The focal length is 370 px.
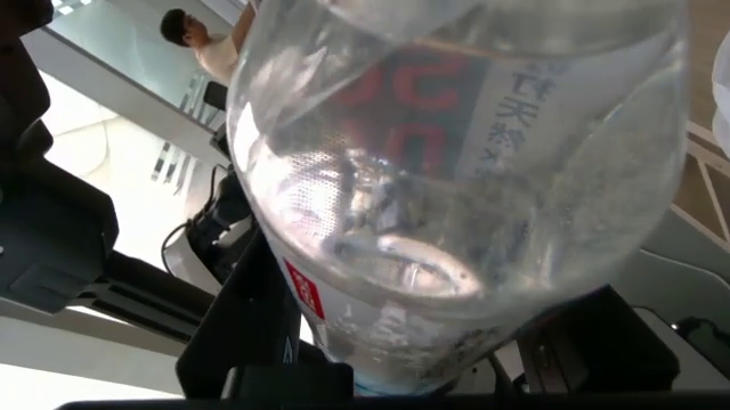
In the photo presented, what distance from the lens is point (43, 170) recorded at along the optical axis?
0.768 feet

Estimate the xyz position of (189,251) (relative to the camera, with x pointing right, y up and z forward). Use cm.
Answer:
(-31.0, -8.9, 66.4)

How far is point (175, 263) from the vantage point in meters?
0.67

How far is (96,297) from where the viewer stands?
0.27 meters

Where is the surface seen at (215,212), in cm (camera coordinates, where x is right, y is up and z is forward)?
(-25.5, -1.8, 64.0)

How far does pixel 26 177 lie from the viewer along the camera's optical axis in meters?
0.22

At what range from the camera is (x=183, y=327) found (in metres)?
0.31

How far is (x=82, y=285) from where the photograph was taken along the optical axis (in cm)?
25.7

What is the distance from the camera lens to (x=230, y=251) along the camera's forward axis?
25.97 inches

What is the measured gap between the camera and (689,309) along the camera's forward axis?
861mm

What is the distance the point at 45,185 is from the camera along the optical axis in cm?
23.1

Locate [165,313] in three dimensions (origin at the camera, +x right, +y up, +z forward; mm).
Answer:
(-159, -91, 299)
